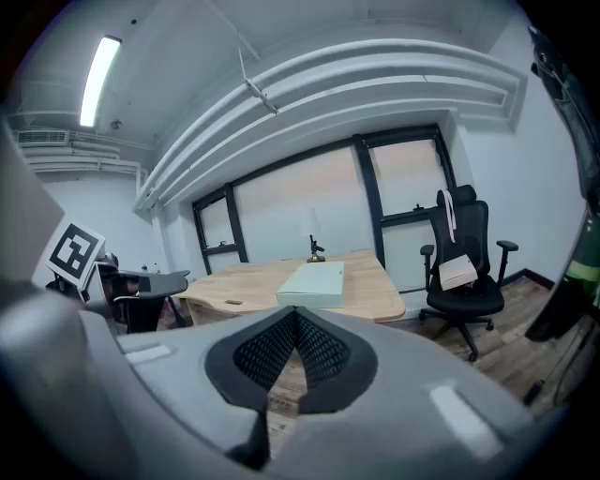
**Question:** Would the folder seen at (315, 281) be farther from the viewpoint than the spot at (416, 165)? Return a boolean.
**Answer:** false

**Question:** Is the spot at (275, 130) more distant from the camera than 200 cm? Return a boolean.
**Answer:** false

